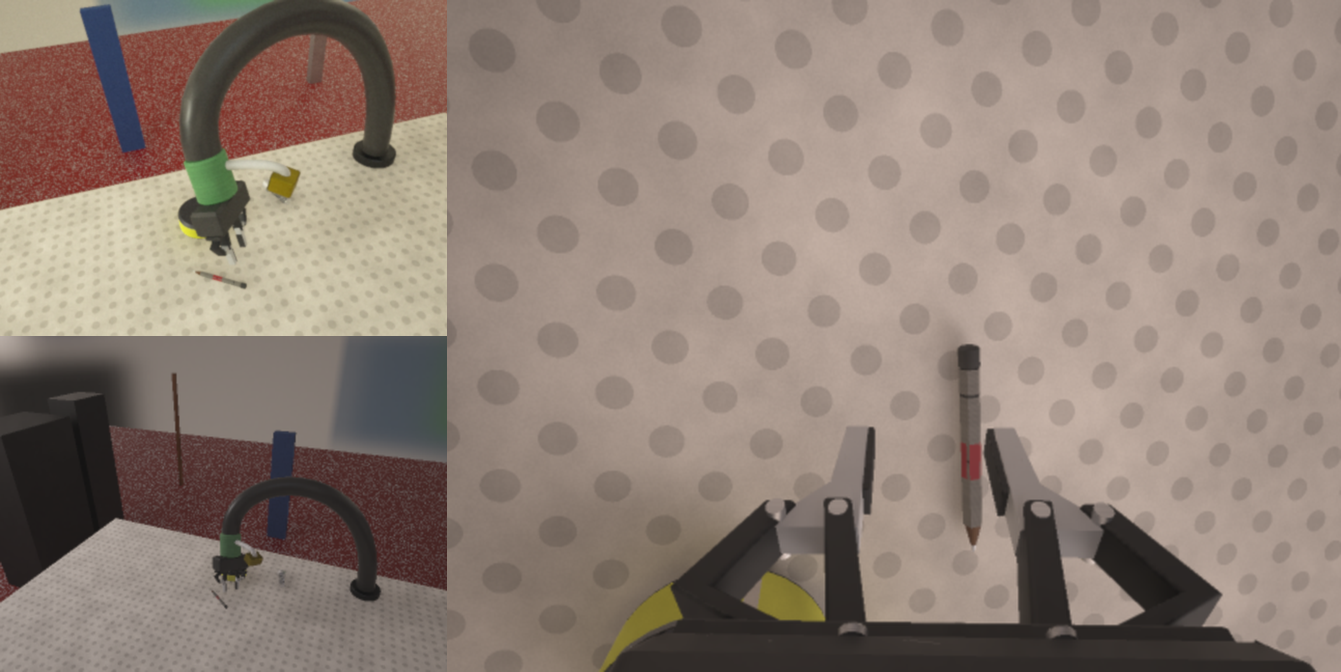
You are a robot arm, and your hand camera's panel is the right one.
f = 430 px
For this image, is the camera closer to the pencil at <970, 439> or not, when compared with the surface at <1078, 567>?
yes

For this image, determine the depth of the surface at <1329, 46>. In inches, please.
roughly 7.5 in

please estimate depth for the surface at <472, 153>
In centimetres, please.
roughly 13.9 cm

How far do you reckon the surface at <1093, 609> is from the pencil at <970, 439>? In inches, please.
roughly 4.7 in

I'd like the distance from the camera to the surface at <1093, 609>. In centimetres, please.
roughly 21.4 cm

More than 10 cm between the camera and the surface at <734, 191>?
yes

